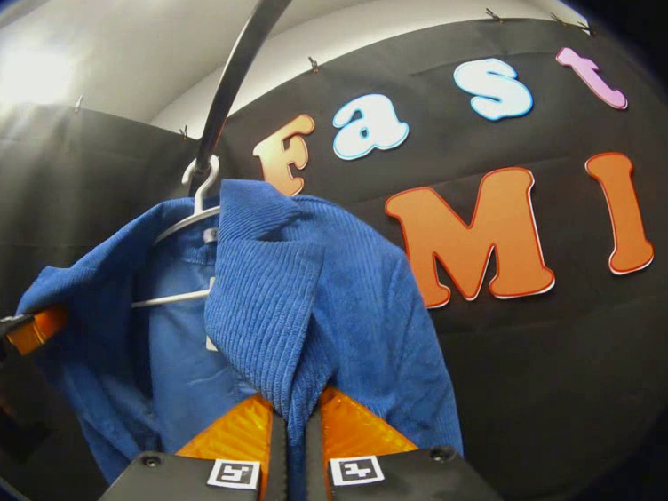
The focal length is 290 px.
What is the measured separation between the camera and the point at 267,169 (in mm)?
948

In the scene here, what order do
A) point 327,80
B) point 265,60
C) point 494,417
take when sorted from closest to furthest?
point 494,417, point 327,80, point 265,60

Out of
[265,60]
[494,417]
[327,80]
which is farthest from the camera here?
[265,60]

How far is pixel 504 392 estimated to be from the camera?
0.51 meters

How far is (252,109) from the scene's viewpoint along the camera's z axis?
1053 mm

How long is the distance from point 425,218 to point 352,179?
242 mm

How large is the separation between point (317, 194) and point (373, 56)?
0.60m

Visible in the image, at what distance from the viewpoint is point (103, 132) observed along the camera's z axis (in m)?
0.76

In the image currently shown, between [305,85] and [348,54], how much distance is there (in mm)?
222

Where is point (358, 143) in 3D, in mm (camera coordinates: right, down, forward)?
(79, -346, 766)

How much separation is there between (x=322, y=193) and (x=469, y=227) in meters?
0.42

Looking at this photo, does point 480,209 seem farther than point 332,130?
No

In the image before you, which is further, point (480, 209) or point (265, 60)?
point (265, 60)

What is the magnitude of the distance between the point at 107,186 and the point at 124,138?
284mm

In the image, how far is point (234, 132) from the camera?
43.28 inches

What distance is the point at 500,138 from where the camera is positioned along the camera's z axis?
0.56m

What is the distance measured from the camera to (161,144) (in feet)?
3.27

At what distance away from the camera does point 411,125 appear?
2.242 feet

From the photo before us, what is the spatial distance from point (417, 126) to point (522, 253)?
1.446 feet

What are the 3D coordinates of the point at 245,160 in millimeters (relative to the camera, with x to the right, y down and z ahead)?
(-334, -404, 1024)

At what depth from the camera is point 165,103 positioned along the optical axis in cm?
212.8

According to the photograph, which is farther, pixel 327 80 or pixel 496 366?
pixel 327 80

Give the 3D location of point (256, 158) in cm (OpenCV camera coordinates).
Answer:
(-28.1, -39.6, 99.2)
